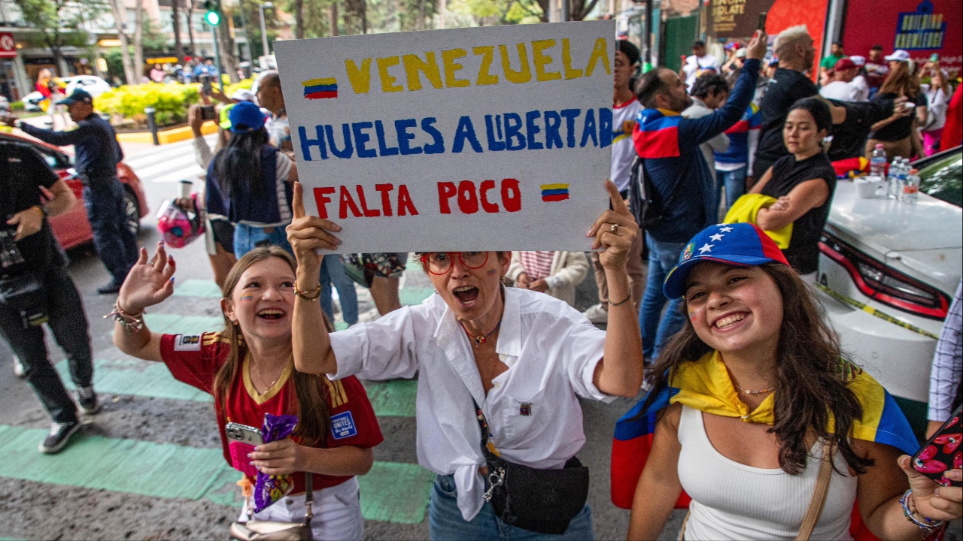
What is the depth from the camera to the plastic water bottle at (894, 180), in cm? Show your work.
Edges: (897, 156), (889, 198)
Physical size across the view ≈ 28.8 cm
Size in pixels = √((897 − 889)² + (198 − 156)²) = 43 px
Focal length ≈ 620 px
Depth = focal length × physical size ÷ size in pixels = 620 × 28.8 ÷ 43 = 415.3 cm
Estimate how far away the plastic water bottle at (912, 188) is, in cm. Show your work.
Edges: (913, 168), (909, 203)
Physical size across the view ≈ 22.9 cm
Size in pixels = √((913 − 909)² + (203 − 168)²) = 35 px
Depth = focal length × physical size ÷ size in pixels = 620 × 22.9 ÷ 35 = 405.7 cm
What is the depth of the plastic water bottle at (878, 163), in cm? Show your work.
Edges: (878, 143), (878, 176)
Physical size across the view ≈ 23.8 cm
Size in pixels = 176 − 143 = 33 px
Depth = focal length × physical size ÷ size in pixels = 620 × 23.8 ÷ 33 = 447.2 cm
